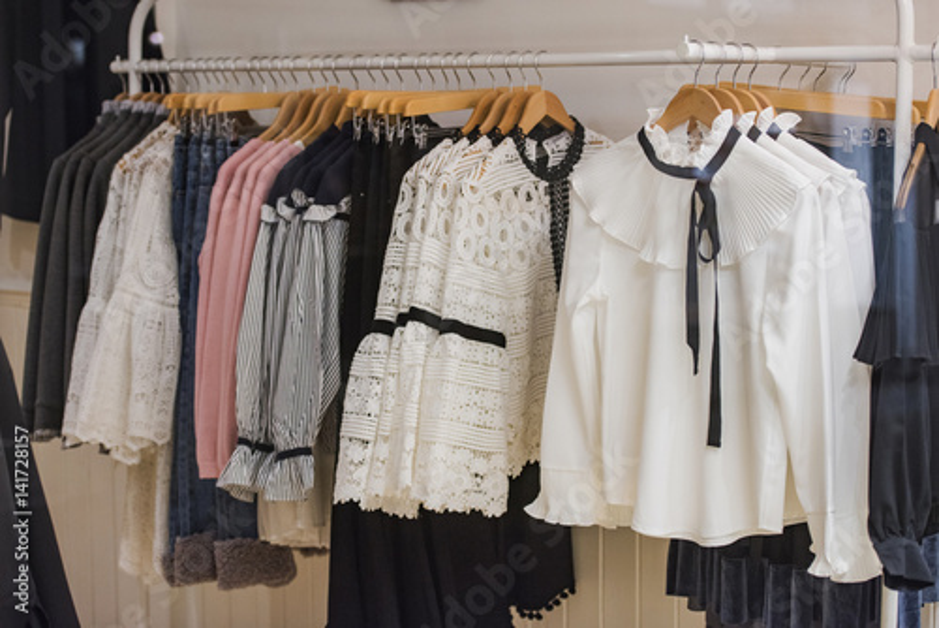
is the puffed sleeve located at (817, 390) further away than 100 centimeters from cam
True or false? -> true
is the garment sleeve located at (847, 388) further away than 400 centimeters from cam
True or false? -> false
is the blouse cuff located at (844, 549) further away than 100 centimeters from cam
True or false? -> true
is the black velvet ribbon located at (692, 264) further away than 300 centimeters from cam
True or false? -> false
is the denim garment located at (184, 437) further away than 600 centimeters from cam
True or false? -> false
